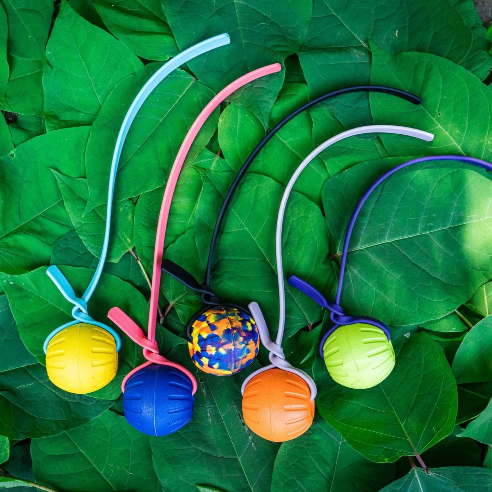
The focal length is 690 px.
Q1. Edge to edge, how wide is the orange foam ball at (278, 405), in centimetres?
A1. Approximately 7.2 centimetres.

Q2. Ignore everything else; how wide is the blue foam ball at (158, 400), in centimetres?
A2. Approximately 7.3 centimetres.

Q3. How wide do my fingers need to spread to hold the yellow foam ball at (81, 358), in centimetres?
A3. Approximately 7.2 centimetres.

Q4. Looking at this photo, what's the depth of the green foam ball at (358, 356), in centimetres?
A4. Approximately 66.2 centimetres.

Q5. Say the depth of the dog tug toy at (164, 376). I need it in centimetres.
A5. Approximately 68.2 centimetres.

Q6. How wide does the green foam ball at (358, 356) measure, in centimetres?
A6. Approximately 7.0 centimetres.

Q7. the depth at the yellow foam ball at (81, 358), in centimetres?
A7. Approximately 67.1 centimetres.

